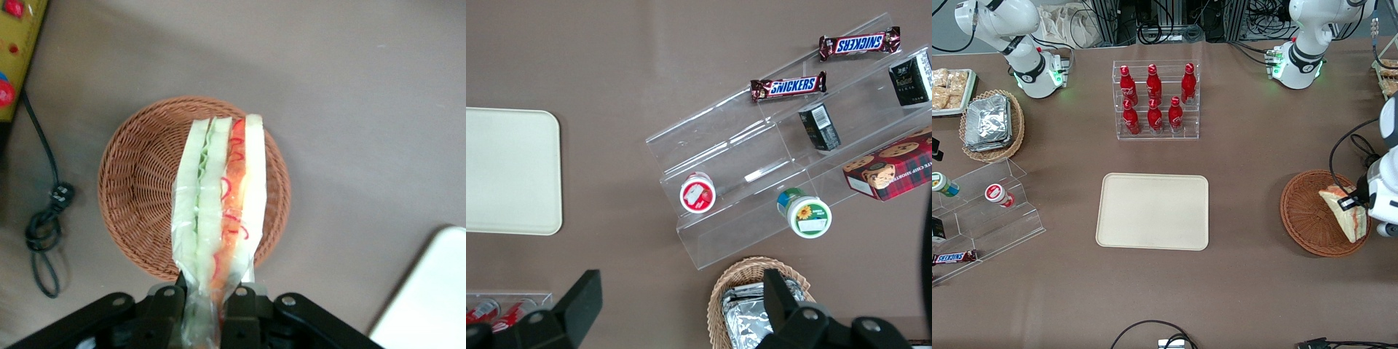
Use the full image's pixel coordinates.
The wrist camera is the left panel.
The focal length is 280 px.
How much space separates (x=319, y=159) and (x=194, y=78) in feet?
0.78

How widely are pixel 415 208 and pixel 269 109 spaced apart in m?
0.28

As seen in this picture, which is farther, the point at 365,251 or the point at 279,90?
the point at 365,251

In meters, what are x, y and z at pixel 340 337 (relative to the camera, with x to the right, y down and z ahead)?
(0.033, 0.050, 0.089)

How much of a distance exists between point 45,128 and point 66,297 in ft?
1.03

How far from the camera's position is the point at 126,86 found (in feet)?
1.49

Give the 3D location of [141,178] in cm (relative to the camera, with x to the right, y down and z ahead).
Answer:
(-15.4, 0.0, 46.5)

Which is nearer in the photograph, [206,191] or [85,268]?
[206,191]

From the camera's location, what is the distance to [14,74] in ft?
1.42

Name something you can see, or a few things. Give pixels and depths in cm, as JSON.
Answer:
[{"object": "empty basket", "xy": [139, 188], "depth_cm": 47.0}, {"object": "sandwich", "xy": [216, 212], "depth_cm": 13.2}]

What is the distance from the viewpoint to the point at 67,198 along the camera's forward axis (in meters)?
0.48

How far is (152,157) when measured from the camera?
45.7cm

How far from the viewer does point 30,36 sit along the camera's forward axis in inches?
17.10

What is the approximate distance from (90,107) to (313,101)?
36.3cm

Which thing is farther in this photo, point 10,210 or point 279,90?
point 10,210

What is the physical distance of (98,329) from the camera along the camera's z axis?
3.77 inches

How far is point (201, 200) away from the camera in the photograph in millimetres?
134

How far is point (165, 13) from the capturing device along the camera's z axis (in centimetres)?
43.2
